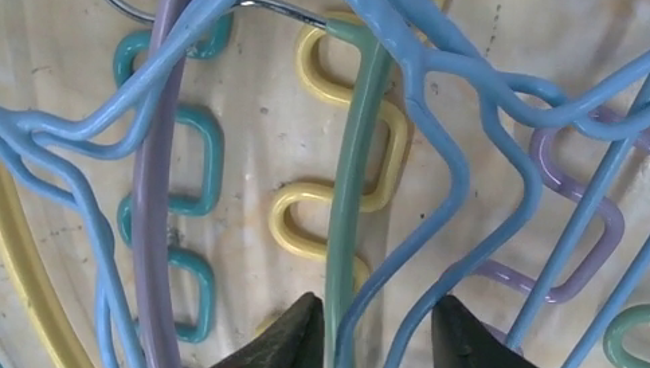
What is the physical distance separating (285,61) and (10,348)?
162mm

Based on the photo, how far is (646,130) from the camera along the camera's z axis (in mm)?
137

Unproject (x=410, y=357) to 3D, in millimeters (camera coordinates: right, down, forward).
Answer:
(27, 55, 179)

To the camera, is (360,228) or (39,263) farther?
(39,263)

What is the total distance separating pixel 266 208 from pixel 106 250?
46 mm

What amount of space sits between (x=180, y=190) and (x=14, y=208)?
50 mm

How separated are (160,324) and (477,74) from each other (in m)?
0.116

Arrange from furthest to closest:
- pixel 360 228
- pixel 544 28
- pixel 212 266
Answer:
pixel 212 266
pixel 360 228
pixel 544 28

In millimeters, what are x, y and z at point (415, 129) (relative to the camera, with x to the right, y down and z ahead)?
(25, -14, 155)

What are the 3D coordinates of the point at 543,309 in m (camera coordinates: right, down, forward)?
(0.063, 0.036, 0.160)

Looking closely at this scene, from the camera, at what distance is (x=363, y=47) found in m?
0.145

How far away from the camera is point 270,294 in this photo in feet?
0.613

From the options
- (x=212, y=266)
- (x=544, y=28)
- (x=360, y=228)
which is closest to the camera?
(x=544, y=28)

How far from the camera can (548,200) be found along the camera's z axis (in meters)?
0.150

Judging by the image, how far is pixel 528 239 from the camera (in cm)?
15.5

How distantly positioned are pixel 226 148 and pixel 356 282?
0.179 ft

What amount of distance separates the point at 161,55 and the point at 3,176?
0.294ft

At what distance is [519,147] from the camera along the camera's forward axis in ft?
0.462

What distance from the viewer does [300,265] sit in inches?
7.08

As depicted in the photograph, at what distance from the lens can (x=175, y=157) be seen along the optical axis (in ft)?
0.582

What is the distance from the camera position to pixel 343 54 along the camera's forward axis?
0.507 feet

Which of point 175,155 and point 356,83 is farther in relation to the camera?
point 175,155

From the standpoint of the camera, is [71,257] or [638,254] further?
[71,257]
